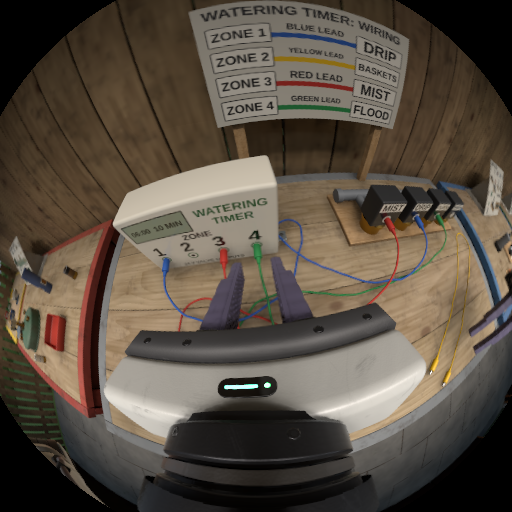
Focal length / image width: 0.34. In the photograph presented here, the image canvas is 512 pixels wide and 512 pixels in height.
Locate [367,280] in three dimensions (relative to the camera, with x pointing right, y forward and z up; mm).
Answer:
(218, 294, -48)

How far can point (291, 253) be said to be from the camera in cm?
34.1

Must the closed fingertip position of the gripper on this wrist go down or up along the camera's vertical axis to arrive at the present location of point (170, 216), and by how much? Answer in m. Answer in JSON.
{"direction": "up", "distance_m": 0.070}

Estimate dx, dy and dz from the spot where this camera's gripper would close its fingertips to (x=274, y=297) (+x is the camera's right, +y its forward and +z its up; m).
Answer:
(0.031, 0.096, -0.058)

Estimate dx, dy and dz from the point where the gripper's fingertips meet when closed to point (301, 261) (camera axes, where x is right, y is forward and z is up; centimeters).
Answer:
(8.6, 12.3, 0.5)

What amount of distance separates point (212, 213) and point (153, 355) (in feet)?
0.646

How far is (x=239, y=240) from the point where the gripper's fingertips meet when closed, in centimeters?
9.8

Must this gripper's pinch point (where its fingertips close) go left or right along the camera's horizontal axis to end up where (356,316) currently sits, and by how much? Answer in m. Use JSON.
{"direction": "right", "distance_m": 0.044}

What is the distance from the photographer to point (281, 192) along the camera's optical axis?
42.9 centimetres

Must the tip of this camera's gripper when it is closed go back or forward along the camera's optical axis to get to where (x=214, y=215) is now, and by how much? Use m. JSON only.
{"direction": "forward", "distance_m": 0.025}

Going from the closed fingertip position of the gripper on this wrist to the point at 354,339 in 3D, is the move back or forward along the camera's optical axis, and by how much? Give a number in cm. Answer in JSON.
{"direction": "back", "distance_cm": 15.2}

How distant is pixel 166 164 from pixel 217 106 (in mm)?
247

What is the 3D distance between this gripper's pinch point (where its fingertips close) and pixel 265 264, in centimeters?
13.0

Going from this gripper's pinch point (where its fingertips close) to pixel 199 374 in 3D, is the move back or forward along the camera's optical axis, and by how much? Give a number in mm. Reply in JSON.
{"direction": "back", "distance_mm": 157}

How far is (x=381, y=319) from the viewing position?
60 mm

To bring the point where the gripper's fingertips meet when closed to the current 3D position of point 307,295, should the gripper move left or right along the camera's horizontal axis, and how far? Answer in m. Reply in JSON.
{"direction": "right", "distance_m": 0.090}

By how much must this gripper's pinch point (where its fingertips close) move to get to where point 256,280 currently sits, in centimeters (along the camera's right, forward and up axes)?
(-0.1, 11.5, -3.0)

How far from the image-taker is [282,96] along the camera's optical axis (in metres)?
0.229

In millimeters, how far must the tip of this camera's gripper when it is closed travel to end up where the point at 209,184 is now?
126

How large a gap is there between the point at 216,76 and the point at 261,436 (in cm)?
38.9
